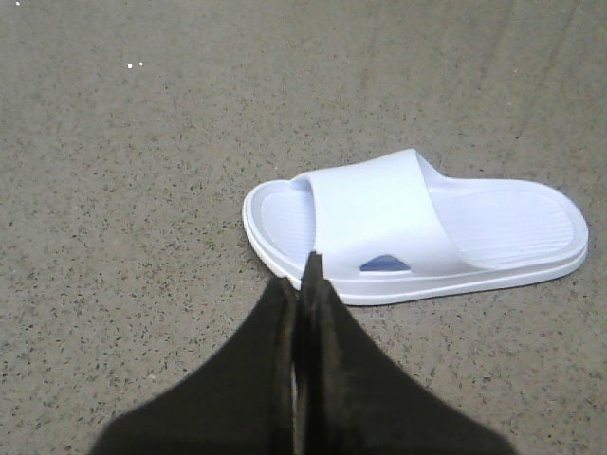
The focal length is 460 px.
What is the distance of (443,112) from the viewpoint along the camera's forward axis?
0.451 meters

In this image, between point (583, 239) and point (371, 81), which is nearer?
point (583, 239)

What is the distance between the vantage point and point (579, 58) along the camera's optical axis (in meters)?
0.538

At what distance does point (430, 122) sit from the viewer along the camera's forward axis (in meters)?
0.438

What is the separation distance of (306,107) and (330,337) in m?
0.377

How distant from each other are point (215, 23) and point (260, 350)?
55.0 centimetres

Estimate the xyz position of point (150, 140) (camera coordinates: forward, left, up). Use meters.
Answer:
(0.403, 0.133, 0.057)

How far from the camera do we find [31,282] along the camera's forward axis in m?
0.300

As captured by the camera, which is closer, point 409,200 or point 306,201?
point 409,200

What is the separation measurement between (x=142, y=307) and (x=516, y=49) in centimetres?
49.7

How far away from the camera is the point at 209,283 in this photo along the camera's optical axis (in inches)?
11.96

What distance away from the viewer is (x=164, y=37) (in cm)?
53.4

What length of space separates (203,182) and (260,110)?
108mm

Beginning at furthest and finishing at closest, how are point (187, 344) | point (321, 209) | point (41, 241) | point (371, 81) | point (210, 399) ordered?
point (371, 81), point (41, 241), point (321, 209), point (187, 344), point (210, 399)

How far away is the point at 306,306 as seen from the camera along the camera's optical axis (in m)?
0.117

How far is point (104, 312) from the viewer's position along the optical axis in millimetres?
287

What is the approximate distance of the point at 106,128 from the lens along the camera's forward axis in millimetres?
413

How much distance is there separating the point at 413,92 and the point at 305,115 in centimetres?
11.8

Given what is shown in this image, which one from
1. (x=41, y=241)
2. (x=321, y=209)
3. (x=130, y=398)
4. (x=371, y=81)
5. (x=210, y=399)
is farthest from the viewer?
(x=371, y=81)

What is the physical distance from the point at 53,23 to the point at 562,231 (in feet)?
1.865

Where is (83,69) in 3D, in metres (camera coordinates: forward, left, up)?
(0.480, 0.226, 0.140)

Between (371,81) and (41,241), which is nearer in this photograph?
(41,241)

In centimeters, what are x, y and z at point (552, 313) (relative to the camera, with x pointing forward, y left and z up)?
(30.0, -15.8, -6.8)
